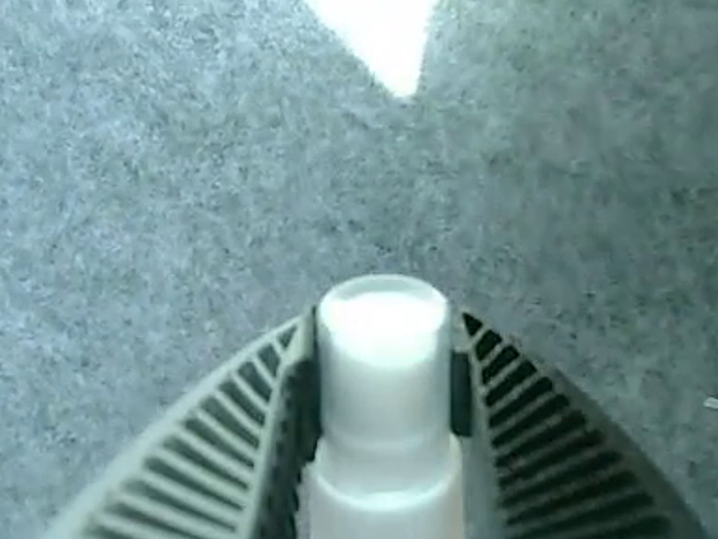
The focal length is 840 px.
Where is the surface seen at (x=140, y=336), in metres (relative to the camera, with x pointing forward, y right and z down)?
(0.270, -0.067, 0.021)

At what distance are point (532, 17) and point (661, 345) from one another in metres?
0.111

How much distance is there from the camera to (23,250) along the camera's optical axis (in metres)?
0.269

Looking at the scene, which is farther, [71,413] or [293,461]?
[71,413]

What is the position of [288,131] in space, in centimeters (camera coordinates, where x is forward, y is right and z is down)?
(25.9, -2.2, -4.2)

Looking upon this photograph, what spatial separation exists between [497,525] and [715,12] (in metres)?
0.213

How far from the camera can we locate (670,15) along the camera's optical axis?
0.249 metres

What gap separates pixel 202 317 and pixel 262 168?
50 millimetres

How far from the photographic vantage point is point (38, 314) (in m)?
0.271

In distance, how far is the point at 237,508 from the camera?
9.3 cm

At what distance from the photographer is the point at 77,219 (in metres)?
0.267

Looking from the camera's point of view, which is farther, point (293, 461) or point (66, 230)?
point (66, 230)

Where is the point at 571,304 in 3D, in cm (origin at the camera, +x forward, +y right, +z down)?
(26.2, 6.7, 1.1)

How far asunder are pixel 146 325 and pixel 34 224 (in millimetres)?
45

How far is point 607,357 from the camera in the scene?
263 mm

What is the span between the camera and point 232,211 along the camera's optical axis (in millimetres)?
263

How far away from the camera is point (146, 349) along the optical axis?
0.271 meters

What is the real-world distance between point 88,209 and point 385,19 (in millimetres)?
108

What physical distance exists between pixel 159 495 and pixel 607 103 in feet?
0.659

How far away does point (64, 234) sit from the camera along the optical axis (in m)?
0.268
